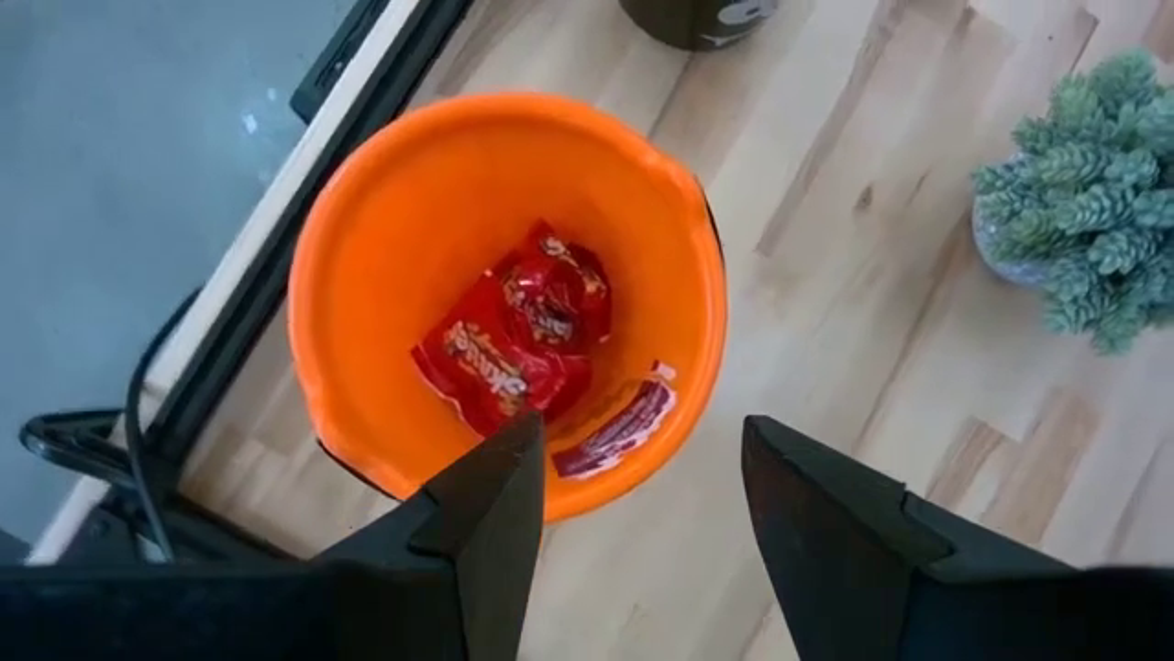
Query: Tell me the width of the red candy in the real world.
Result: The red candy is roughly 4.2 inches across.
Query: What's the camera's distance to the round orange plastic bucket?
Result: As far as I can tell, the round orange plastic bucket is 10.3 inches from the camera.
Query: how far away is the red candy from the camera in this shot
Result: The camera sees the red candy at a depth of 11.8 inches.
